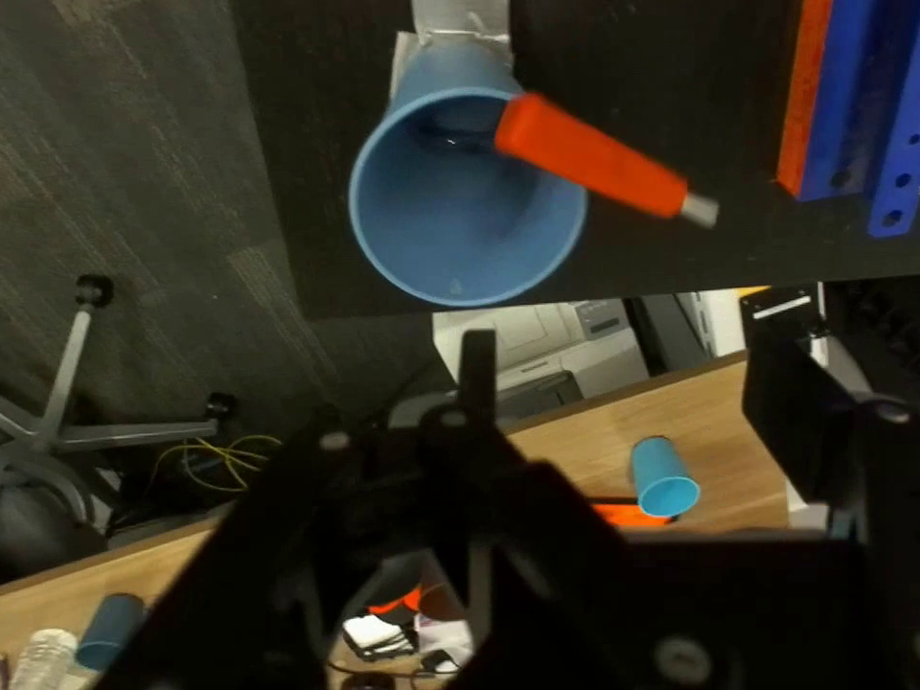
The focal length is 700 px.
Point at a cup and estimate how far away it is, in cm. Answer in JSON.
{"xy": [666, 490], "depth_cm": 93.5}
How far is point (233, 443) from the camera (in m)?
2.082
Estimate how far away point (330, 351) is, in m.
1.878
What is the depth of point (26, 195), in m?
1.548
